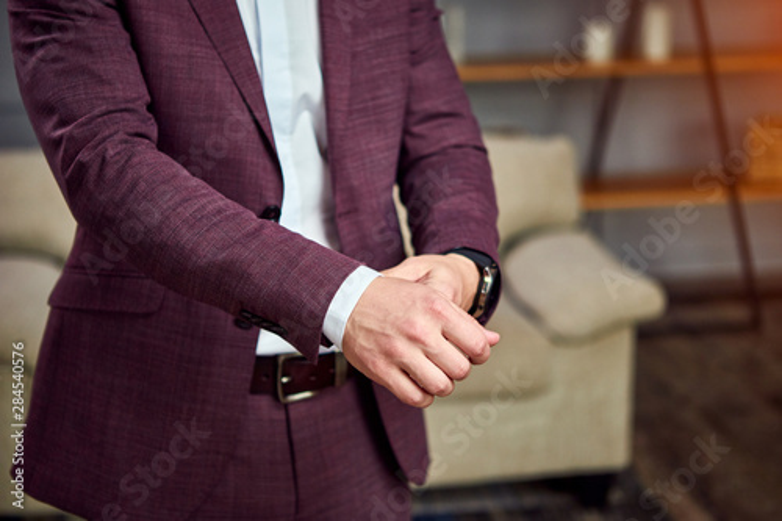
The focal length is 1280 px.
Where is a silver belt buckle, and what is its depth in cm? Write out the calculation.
Position in the image: (305, 393)
Opposite edges: (277, 384), (346, 368)
Size in pixels = √((346 − 277)² + (384 − 368)²) = 71 px
True size ≈ 8.2 cm
Depth = focal length × true size ÷ size in pixels = 1280 × 8.2 ÷ 71 = 147.8 cm
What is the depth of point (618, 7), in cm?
385.6
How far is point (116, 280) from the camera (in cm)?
140.9
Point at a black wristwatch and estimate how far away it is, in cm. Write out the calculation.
Position in the image: (484, 279)
Opposite edges: (476, 251), (485, 310)
Size in pixels = √((485 − 476)² + (310 − 251)²) = 60 px
True size ≈ 6.6 cm
Depth = focal length × true size ÷ size in pixels = 1280 × 6.6 ÷ 60 = 140.8 cm
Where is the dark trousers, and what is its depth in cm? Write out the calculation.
Position in the image: (312, 462)
Opposite edges: (191, 517), (390, 449)
Size in pixels = √((390 − 191)² + (517 − 449)²) = 210 px
True size ≈ 24.6 cm
Depth = focal length × true size ÷ size in pixels = 1280 × 24.6 ÷ 210 = 149.9 cm
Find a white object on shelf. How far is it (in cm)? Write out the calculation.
Position in the image: (455, 32)
Opposite edges: (452, 5), (457, 63)
Size in pixels = √((457 − 452)² + (63 − 5)²) = 58 px
True size ≈ 16.1 cm
Depth = focal length × true size ÷ size in pixels = 1280 × 16.1 ÷ 58 = 355.3 cm
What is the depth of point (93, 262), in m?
1.414
